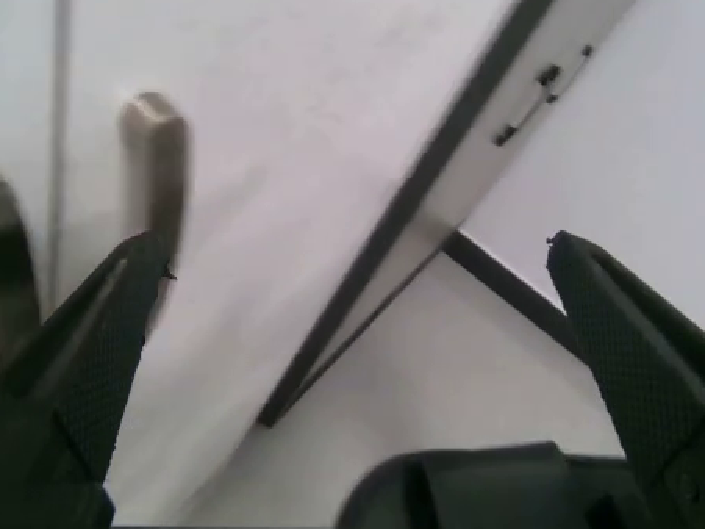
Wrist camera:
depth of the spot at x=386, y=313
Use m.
0.942

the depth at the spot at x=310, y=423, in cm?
74.7

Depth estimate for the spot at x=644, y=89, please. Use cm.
78.3

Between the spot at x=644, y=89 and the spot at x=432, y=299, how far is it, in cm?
49.5

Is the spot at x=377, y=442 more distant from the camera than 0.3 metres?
Yes.

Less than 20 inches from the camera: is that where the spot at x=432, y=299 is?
No.

